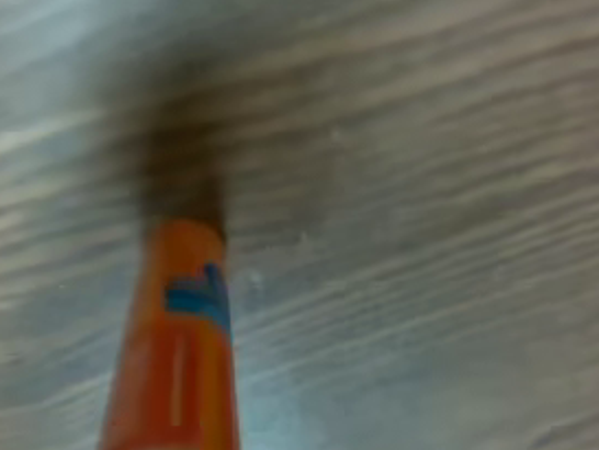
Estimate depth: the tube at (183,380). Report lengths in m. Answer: 0.139 m
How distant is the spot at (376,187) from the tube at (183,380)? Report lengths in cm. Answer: 11.5 cm
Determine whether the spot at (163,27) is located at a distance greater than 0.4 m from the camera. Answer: no
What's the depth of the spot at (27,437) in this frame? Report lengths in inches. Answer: 9.8 in
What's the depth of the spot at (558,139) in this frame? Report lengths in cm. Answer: 23.7 cm
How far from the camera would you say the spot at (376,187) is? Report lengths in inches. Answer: 9.2 in
